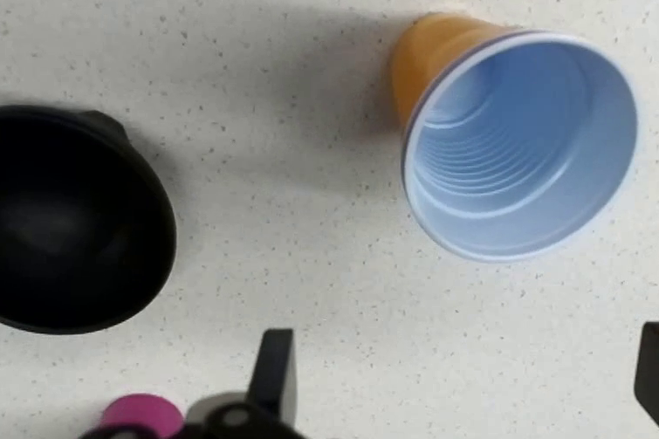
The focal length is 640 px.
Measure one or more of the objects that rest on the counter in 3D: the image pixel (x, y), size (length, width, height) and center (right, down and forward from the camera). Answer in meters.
orange plastic cup: [515, 140]; [0.092, 0.087, 0.132]; [0.067, -0.051, 0.294] m

